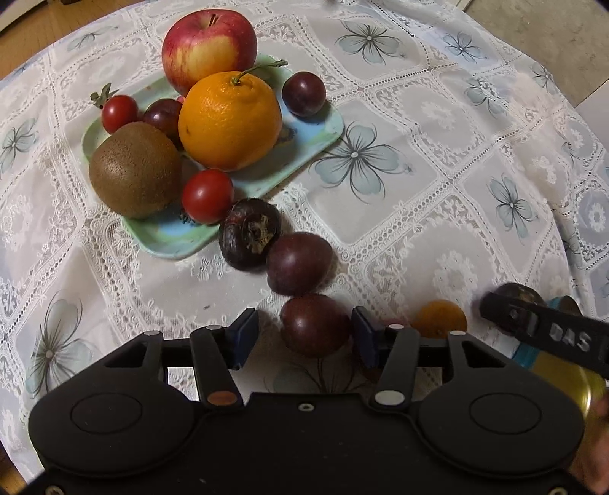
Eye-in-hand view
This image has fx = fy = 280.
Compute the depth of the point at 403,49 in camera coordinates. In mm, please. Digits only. 269
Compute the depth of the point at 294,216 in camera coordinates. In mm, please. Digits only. 192
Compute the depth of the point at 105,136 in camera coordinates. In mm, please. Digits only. 169
